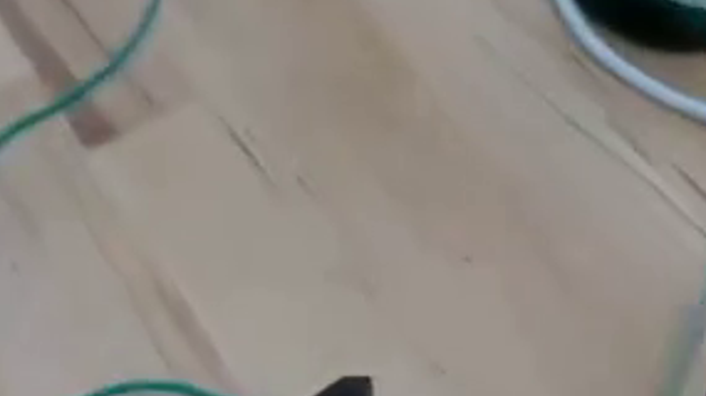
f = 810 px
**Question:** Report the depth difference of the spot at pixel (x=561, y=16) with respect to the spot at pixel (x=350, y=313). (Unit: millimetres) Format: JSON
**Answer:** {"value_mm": 46}

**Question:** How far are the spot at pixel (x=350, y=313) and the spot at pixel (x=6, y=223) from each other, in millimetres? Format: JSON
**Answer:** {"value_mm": 90}

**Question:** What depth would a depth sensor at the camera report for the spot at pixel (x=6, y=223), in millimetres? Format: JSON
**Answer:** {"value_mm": 216}

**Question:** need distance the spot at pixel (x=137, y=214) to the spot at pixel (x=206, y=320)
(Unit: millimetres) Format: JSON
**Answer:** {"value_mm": 36}

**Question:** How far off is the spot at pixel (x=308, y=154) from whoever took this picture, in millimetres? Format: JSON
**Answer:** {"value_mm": 224}

